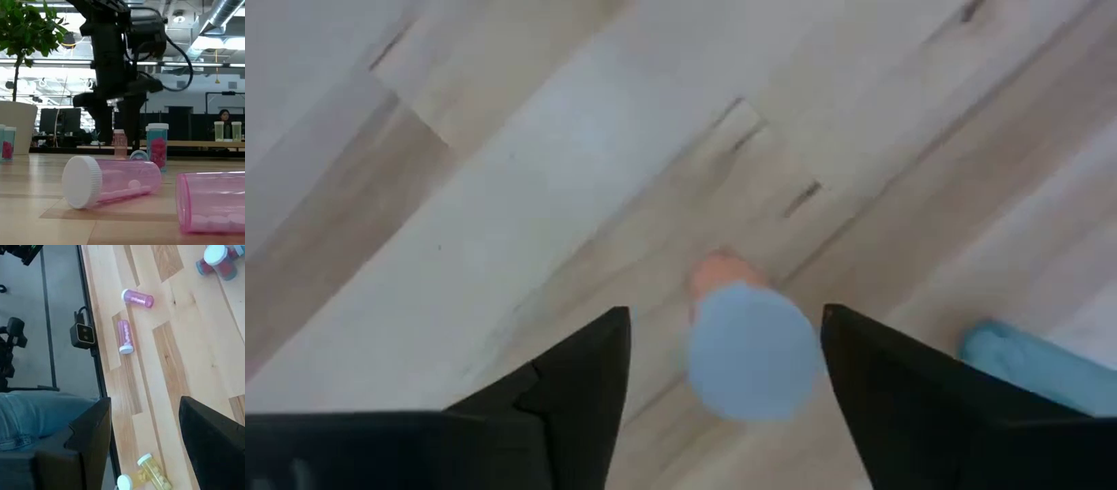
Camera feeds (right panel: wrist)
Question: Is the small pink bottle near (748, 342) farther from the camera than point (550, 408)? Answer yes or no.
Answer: yes

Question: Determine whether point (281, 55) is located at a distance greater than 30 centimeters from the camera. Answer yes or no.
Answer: no

